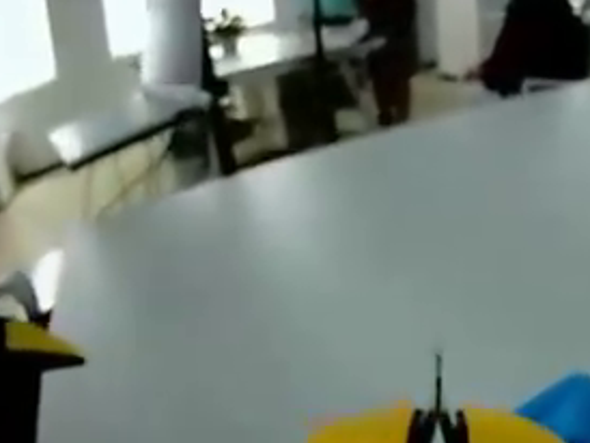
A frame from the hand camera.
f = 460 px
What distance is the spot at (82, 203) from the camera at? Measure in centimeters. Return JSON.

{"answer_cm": 288.9}

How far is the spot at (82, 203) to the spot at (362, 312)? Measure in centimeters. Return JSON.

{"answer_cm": 294.8}

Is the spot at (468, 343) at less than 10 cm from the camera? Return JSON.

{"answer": false}

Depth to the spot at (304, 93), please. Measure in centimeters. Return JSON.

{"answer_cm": 232.1}

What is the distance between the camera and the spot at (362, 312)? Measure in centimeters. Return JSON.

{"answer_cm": 37.7}

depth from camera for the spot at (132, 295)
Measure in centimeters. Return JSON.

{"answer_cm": 47.3}

